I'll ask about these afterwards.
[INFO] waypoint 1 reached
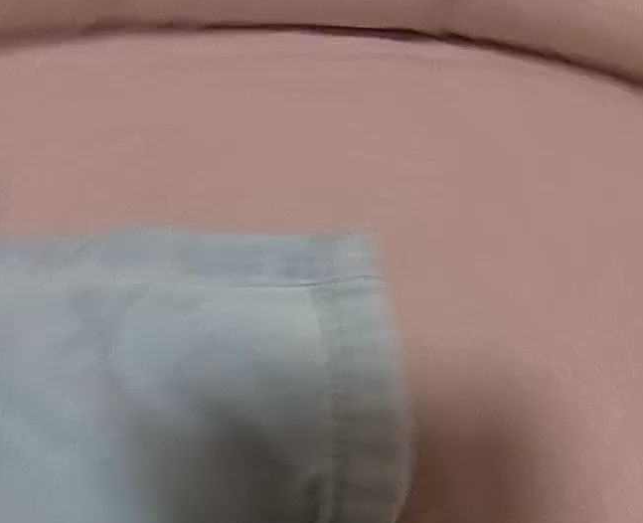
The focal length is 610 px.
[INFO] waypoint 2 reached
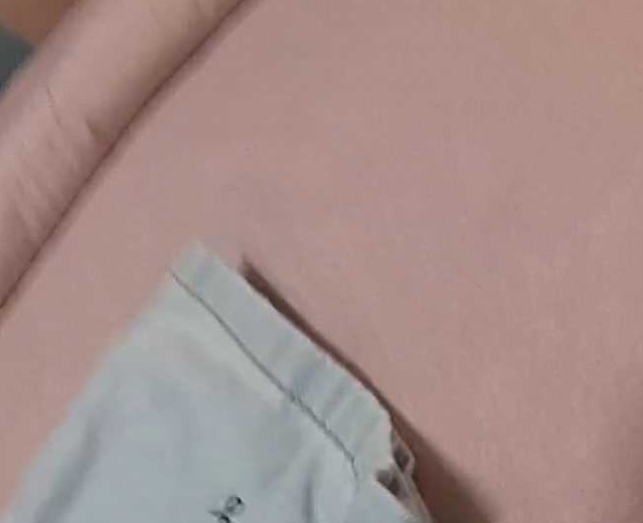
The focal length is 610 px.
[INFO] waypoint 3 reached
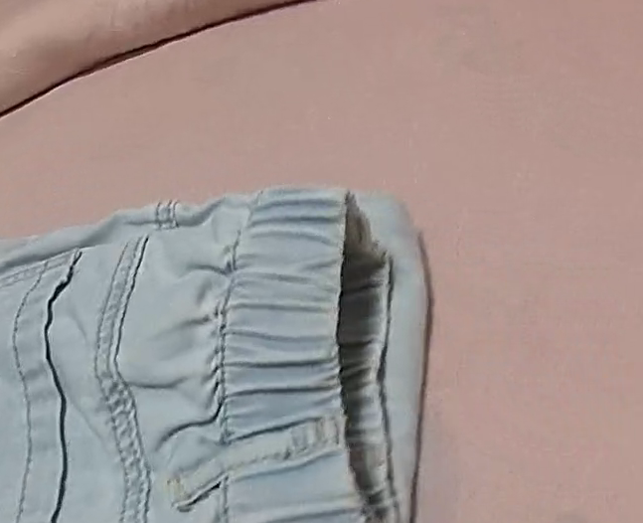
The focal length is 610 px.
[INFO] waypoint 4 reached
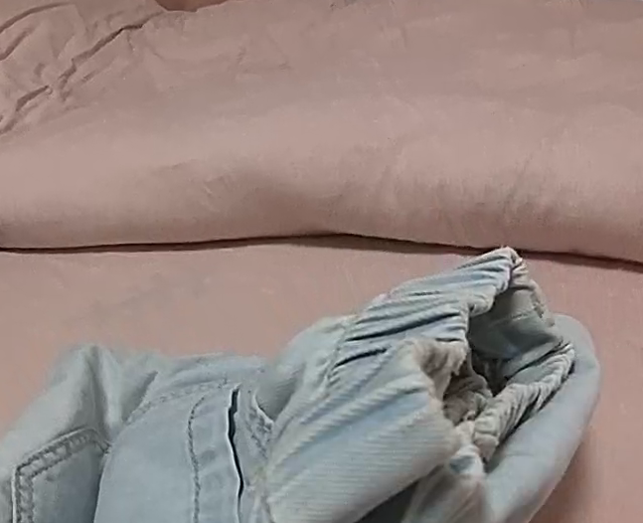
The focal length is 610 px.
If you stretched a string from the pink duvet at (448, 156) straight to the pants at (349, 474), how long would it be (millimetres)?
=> 295mm
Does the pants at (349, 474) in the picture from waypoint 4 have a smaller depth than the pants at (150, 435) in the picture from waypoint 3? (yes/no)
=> Yes
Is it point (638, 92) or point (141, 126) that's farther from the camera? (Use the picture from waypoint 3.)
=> Point (141, 126)
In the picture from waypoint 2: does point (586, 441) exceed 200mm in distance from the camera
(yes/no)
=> No
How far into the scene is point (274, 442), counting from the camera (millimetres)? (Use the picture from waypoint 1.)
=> 124mm
